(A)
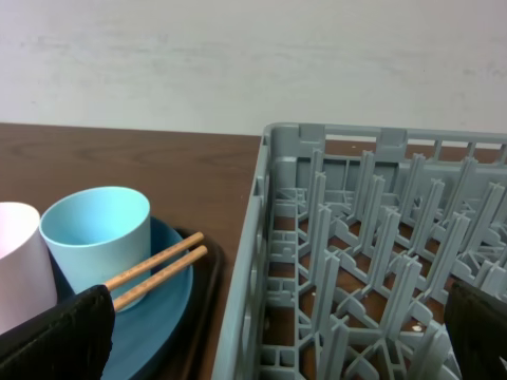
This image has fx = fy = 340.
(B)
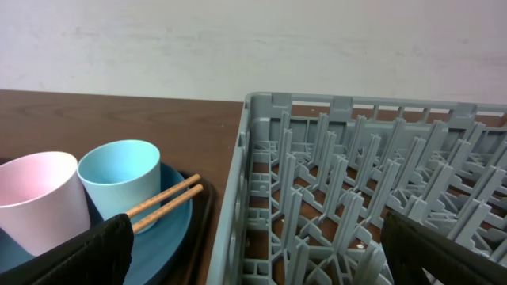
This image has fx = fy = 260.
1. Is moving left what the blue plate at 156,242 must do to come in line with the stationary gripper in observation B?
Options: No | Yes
No
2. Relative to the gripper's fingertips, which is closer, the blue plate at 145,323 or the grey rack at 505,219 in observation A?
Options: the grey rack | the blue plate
the blue plate
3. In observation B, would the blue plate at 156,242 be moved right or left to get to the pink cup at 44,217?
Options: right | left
left
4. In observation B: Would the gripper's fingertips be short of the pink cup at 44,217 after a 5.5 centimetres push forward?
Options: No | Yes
Yes
